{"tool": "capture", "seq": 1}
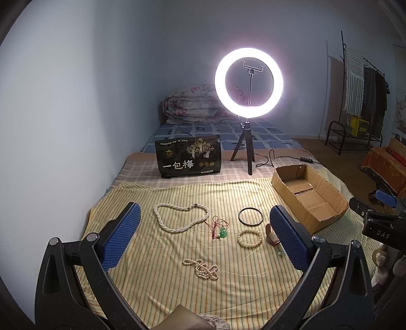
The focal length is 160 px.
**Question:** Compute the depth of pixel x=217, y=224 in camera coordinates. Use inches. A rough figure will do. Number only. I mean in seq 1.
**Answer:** 15

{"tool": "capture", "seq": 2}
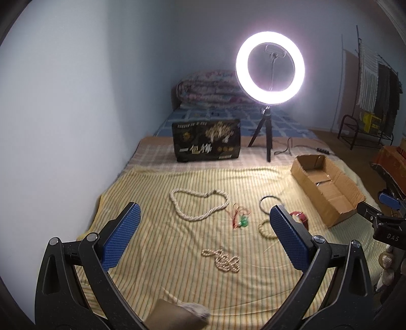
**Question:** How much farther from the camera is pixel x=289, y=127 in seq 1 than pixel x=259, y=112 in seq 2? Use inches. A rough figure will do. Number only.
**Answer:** 28

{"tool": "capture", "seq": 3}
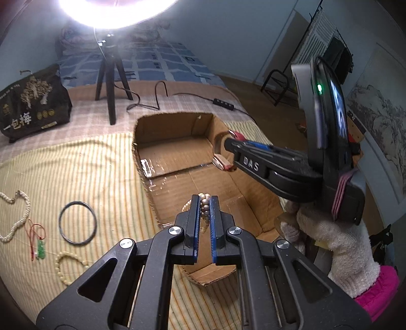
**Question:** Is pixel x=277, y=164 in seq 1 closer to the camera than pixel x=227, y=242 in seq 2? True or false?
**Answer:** false

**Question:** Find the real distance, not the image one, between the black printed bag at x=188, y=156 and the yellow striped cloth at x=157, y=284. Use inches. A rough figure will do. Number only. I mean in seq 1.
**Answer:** 17

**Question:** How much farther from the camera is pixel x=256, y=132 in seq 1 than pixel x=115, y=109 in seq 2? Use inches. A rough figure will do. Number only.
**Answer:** 26

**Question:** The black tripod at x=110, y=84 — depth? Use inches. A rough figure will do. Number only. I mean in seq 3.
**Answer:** 10

